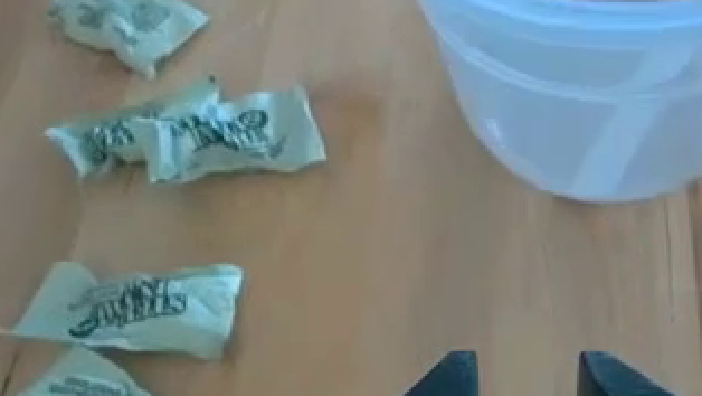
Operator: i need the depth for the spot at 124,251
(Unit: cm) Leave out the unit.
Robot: 22.5
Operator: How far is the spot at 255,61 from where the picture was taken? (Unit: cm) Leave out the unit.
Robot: 25.3
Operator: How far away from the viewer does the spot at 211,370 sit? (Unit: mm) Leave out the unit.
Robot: 197
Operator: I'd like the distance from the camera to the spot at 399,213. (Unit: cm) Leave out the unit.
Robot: 20.8
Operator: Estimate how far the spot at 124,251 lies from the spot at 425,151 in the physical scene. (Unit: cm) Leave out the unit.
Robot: 9.2
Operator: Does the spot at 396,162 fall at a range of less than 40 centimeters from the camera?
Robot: Yes
